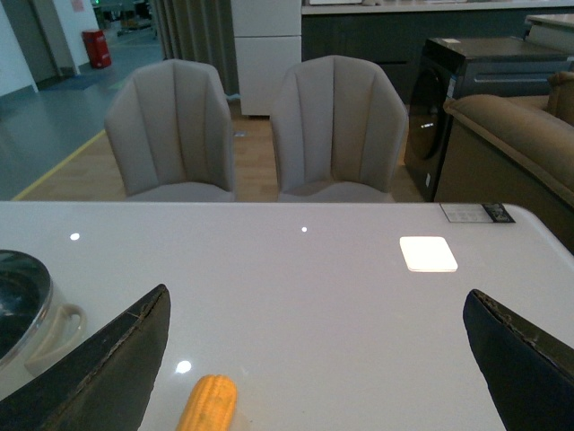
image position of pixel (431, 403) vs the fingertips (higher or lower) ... Lower.
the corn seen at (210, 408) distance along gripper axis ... 14.1 cm.
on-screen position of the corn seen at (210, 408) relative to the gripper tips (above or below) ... Below.
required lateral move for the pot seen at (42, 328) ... Left.
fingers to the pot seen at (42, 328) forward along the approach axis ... 18.6 cm.
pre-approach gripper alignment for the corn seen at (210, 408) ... Left by 8.7 cm, down by 27.8 cm.
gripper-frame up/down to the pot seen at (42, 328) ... Down by 21.2 cm.
